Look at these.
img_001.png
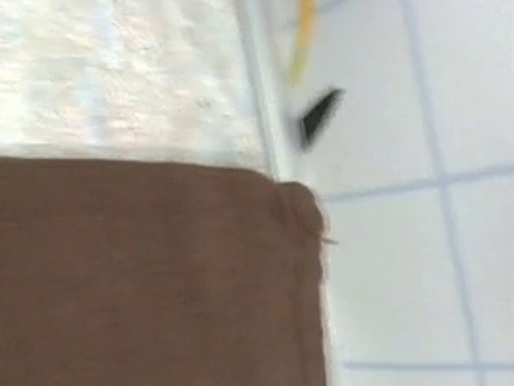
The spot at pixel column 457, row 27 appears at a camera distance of 311 mm.
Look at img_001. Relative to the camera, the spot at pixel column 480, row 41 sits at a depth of 305 mm.
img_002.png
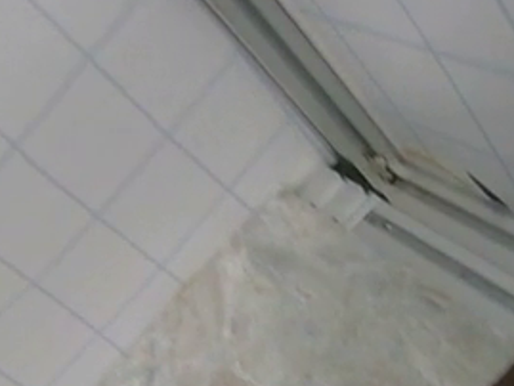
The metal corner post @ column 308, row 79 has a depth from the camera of 553 mm.
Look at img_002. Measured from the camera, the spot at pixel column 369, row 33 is 447 mm away.
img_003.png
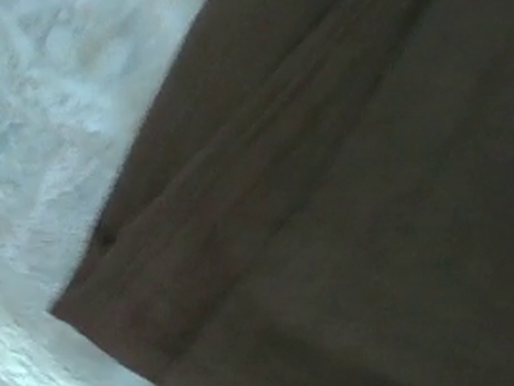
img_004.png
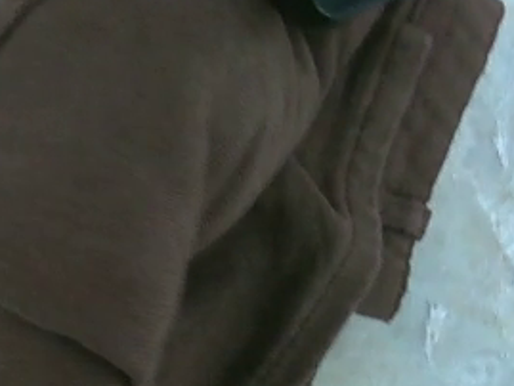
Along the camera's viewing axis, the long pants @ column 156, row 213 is 174 mm out.
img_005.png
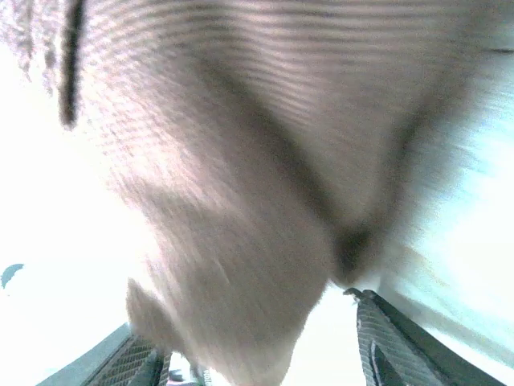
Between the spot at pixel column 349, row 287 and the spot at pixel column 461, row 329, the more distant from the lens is the spot at pixel column 349, row 287.
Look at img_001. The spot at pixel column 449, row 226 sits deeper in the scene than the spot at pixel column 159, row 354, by 90 mm.
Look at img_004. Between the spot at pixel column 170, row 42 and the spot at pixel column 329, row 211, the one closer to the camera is the spot at pixel column 170, row 42.
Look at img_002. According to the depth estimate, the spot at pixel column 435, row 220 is 550 mm from the camera.
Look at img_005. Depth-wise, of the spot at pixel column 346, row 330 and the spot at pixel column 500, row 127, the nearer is the spot at pixel column 500, row 127.
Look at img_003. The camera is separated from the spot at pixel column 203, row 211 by 249 mm.
